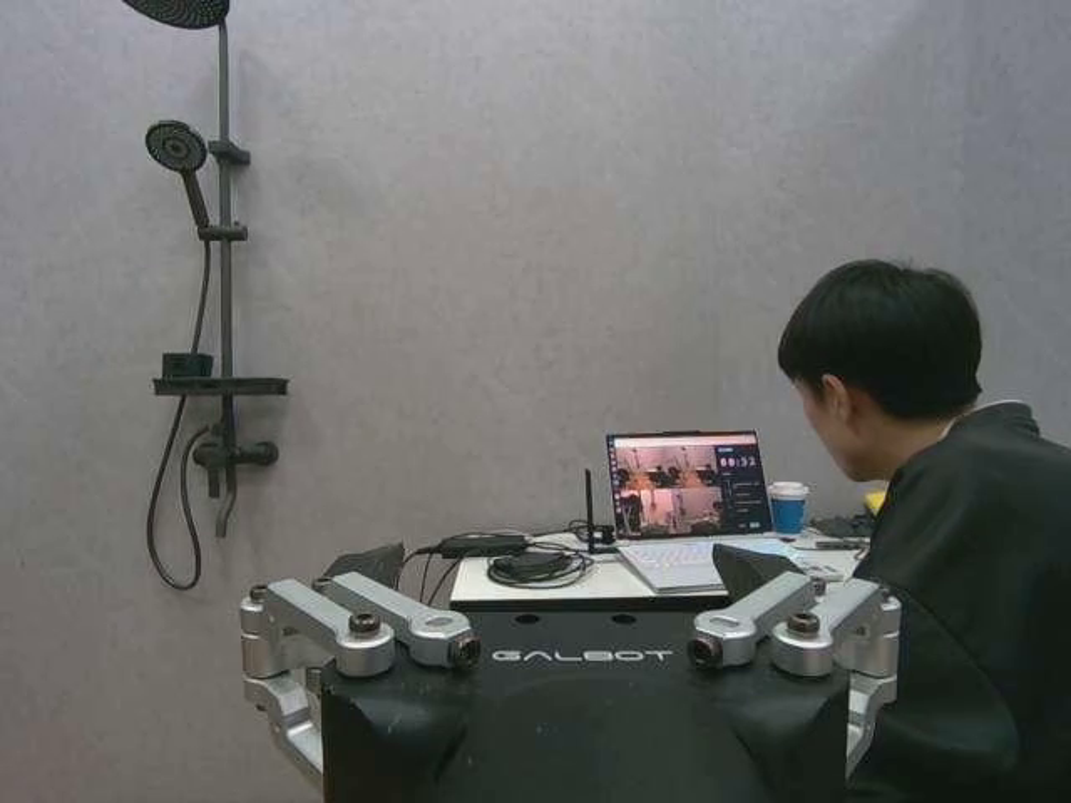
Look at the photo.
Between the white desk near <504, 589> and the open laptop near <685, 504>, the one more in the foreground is the white desk.
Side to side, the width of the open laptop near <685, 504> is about 0.34 metres.
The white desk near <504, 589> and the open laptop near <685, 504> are 0.45 metres apart.
